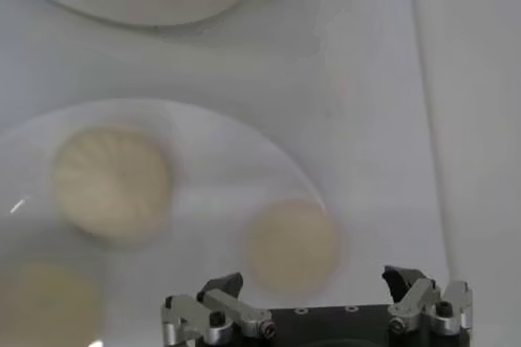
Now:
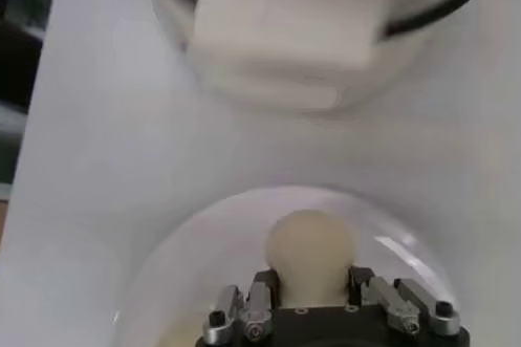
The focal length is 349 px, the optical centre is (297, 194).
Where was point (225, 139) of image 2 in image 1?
[53, 55]
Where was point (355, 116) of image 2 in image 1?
[215, 39]
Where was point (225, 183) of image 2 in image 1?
[59, 108]
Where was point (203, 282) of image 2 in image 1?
[37, 220]
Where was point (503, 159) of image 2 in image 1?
[360, 86]
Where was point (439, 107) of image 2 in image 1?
[299, 35]
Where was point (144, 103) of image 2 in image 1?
out of view
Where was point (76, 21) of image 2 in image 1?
out of view
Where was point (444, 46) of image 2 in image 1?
out of view
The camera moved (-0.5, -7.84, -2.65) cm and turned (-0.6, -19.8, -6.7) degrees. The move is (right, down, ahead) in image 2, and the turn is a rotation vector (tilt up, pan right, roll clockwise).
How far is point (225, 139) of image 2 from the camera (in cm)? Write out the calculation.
In image 1: (53, 55)
Lens distortion: small
Corrected for the turn = (53, 55) rotated by (0.6, 19.8, 6.7) degrees = (216, 54)
Shift in y = 54 - 139 = -85 px
Pixels from centre = 54 - 194 = -140 px
Depth = (focal length * move down - pixels from centre * move ahead) / shift = (349 * (-7.84) - (-140) * (-2.65)) / (-85) = (-2736.16 - 371) / (-85) = -3107.16 / (-85) = 36.6 cm
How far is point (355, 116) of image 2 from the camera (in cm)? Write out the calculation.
In image 1: (215, 39)
Lens distortion: small
Corrected for the turn = (215, 39) rotated by (0.6, 19.8, 6.7) degrees = (356, 35)
Shift in y = 35 - 116 = -81 px
Pixels from centre = 35 - 194 = -159 px
Depth = (focal length * move down - pixels from centre * move ahead) / shift = (349 * (-7.84) - (-159) * (-2.65)) / (-81) = (-2736.16 - 421.35) / (-81) = -3157.51 / (-81) = 39.0 cm
